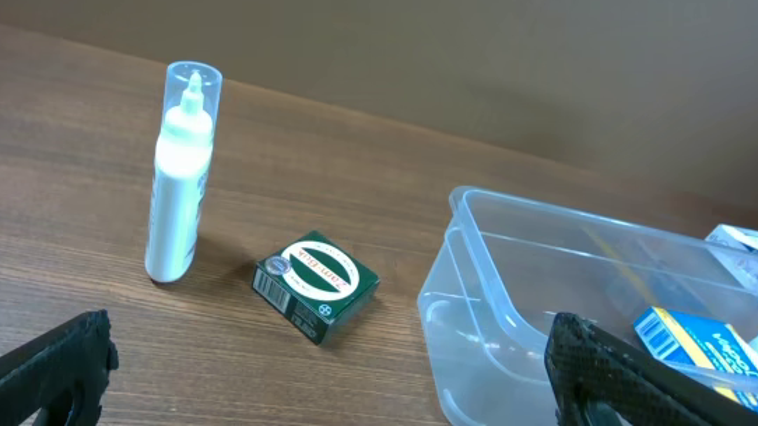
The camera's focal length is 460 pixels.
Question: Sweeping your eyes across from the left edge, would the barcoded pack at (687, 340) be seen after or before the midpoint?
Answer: after

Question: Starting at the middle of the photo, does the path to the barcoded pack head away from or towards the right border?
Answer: towards

